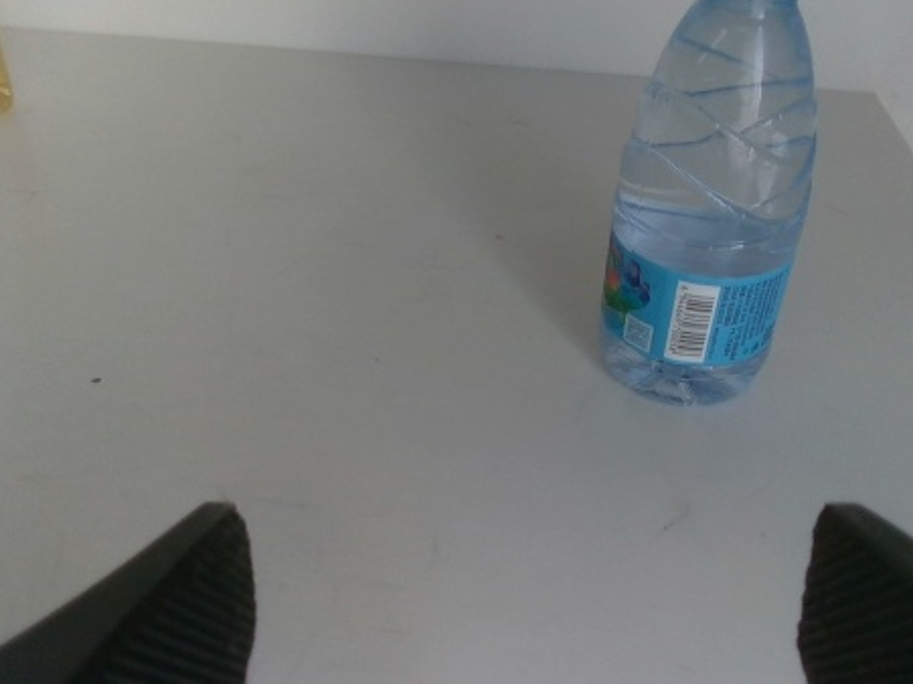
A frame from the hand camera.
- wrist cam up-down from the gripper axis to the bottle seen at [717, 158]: 2 centimeters up
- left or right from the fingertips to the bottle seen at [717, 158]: right
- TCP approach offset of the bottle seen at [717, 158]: 18 centimeters
